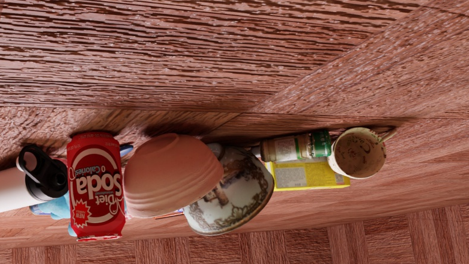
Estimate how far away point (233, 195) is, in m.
0.83
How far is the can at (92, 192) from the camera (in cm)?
76.0
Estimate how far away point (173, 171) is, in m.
0.74
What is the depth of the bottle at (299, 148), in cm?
87.6
